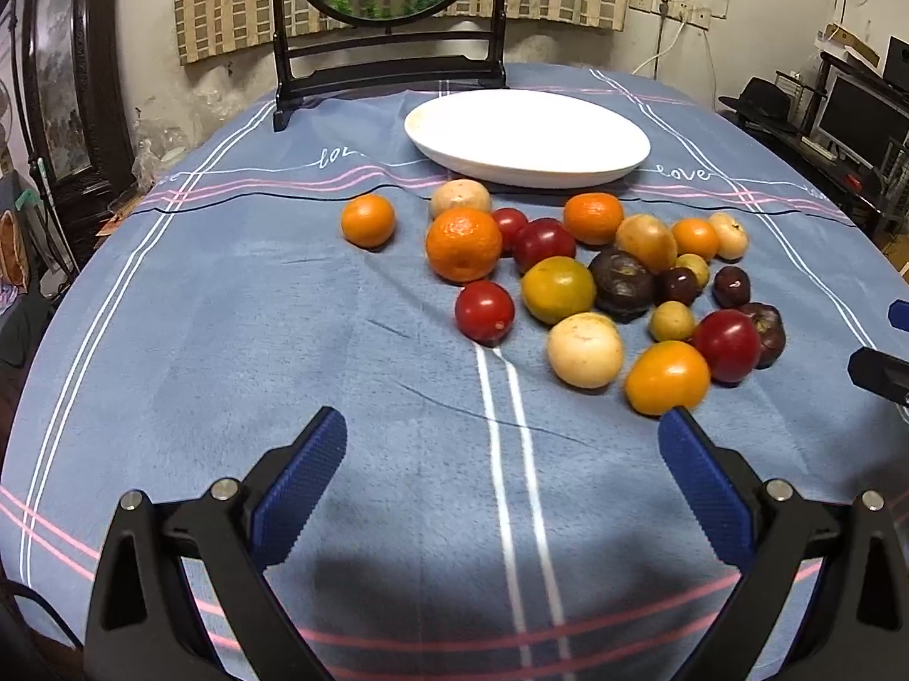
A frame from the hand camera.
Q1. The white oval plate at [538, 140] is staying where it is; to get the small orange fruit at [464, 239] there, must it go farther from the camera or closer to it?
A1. farther

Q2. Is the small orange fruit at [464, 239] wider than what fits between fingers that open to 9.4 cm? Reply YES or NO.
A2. NO

